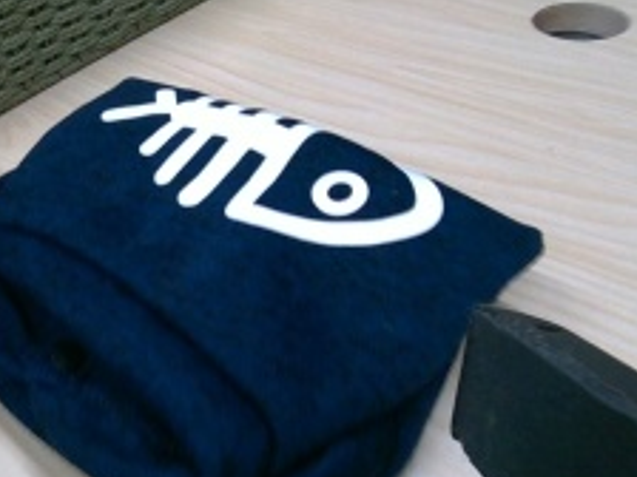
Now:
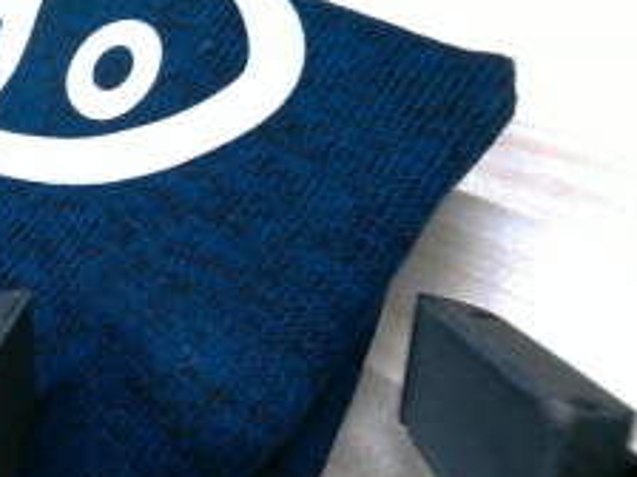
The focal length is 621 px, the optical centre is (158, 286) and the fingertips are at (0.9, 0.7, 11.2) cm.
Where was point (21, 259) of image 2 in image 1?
[285, 270]
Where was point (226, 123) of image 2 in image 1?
[403, 230]
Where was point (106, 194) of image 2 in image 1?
[333, 250]
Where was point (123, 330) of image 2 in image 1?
[342, 313]
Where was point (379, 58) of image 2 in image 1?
[479, 216]
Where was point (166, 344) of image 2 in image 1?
[371, 321]
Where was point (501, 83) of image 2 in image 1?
[537, 238]
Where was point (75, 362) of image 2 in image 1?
[316, 323]
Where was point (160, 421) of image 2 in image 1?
[373, 354]
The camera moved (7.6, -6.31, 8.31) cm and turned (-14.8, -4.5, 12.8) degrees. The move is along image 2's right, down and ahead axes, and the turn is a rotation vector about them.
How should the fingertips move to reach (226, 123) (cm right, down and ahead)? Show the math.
In image 1: (403, 230)
Lens distortion: small
Without the rotation = (403, 230) rotated by (14.8, 4.5, -12.8) degrees = (442, -10)
Disparity in x = 442 − 226 = 216 px
Pixels from centre = 442 − 158 = 284 px
Depth = (focal length × move right − pixels from centre × move ahead) ÷ disparity = (621 × 7.6 − 284 × 8.31) ÷ 216 = (4719.6 − 2360.04) ÷ 216 = 2359.56 ÷ 216 = 10.9 cm
Right of the camera = (x − centre x) × depth ÷ focal length = (226 − 158) × 10.9 ÷ 621 = 1.2 cm
Down from the camera = (y − centre y) × depth ÷ focal length = (123 − 286) × 10.9 ÷ 621 = -2.9 cm
Offset = (right, down, depth) − fingertips = (1.2, -2.9, 10.9) − (0.9, 0.7, 11.2) = (0.3, -3.6, -0.3) cm
Between the fingers? no
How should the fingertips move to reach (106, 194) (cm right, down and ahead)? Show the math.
In image 1: (333, 250)
Lens distortion: small
Without the rotation = (333, 250) rotated by (14.8, 4.5, -12.8) degrees = (367, 33)
Disparity in x = 367 − 106 = 261 px
Pixels from centre = 367 − 158 = 209 px
Depth = (focal length × move right − pixels from centre × move ahead) ÷ disparity = (621 × 7.6 − 209 × 8.31) ÷ 261 = (4719.6 − 1736.79) ÷ 261 = 2982.81 ÷ 261 = 11.4 cm
Right of the camera = (x − centre x) × depth ÷ focal length = (106 − 158) × 11.4 ÷ 621 = -1.0 cm
Down from the camera = (y − centre y) × depth ÷ focal length = (194 − 286) × 11.4 ÷ 621 = -1.7 cm
Offset = (right, down, depth) − fingertips = (-1.0, -1.7, 11.4) − (0.9, 0.7, 11.2) = (-1.9, -2.4, 0.2) cm
Between the fingers? no
